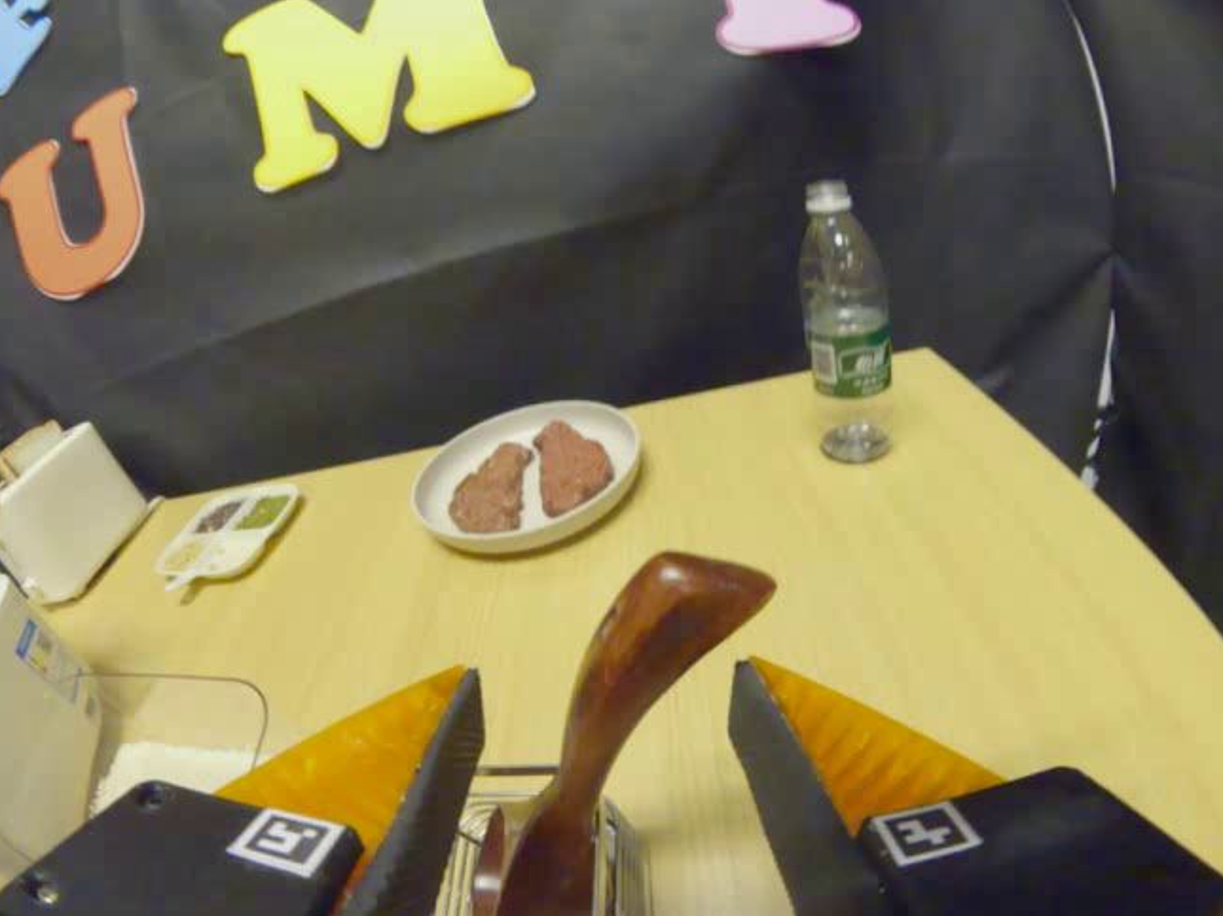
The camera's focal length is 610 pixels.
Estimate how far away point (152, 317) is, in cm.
64.2
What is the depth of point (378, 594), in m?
0.42
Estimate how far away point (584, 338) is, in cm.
67.0
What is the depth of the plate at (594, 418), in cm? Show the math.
Actual size ≈ 20.2 cm
Edges: (416, 516), (640, 441)
Size in the image = √((640 - 416)² + (516 - 441)²) = 236 px
Distance = focal length · actual size / size in the image = 610 · 20.2 / 236 = 52.2 cm
